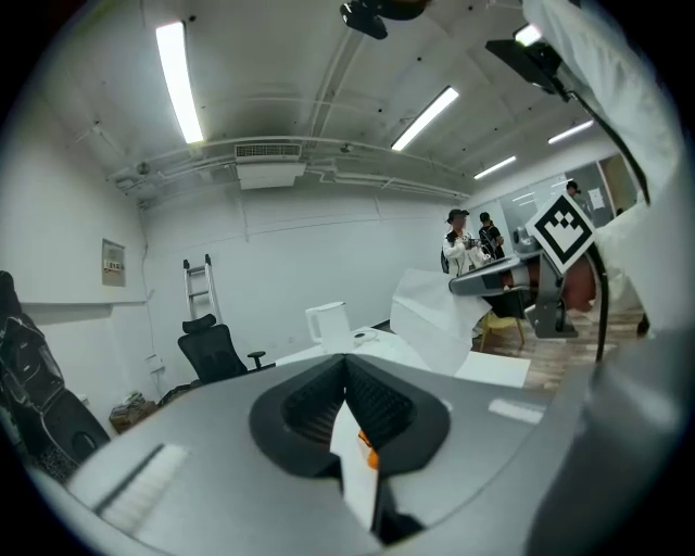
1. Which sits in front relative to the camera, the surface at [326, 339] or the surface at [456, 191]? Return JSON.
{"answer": "surface at [326, 339]"}
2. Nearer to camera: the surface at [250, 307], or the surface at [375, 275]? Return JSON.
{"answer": "surface at [250, 307]"}
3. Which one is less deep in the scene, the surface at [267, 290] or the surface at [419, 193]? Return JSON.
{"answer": "surface at [267, 290]"}
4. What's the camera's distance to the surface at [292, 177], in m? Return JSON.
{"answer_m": 2.06}
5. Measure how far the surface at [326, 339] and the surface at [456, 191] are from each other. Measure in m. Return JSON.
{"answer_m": 4.70}
